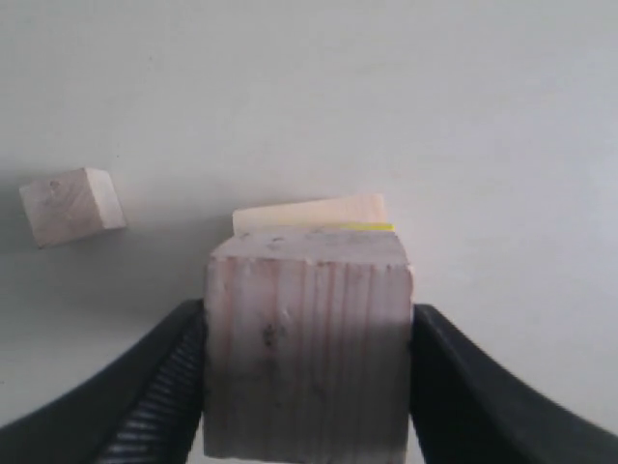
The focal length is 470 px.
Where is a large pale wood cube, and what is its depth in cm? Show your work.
Position in the image: (310, 304)
Opposite edges: (206, 343), (407, 348)
Apparent span = √((407 - 206)² + (348 - 343)²) = 201 px
True span ≈ 4.4 cm
Distance = focal length × true span / apparent span = 470 × 4.4 / 201 = 10.3 cm
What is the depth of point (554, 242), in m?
0.331
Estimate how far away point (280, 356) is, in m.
0.089
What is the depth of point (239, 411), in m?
0.071
